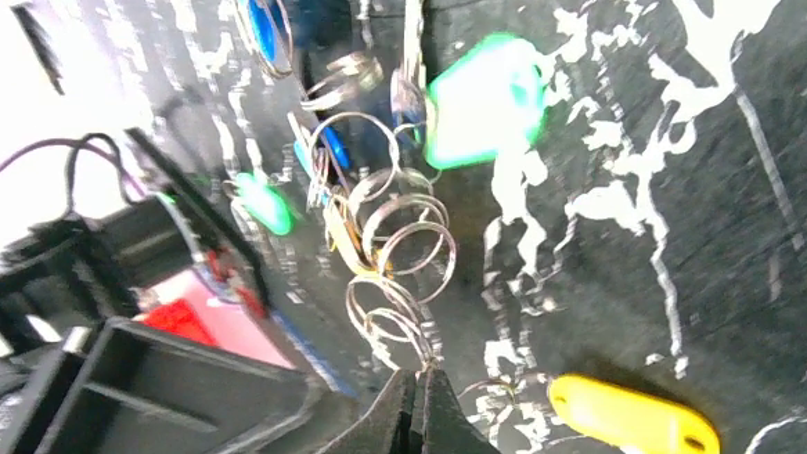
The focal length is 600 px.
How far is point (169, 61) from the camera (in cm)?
32.5
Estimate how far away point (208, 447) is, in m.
0.185
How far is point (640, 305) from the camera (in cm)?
15.0
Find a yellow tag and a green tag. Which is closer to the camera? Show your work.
Yellow tag: pixel (613, 414), depth ≈ 17.0 cm
Green tag: pixel (486, 96), depth ≈ 14.3 cm
Compare the depths: 14.3 < 17.0
Answer: green tag
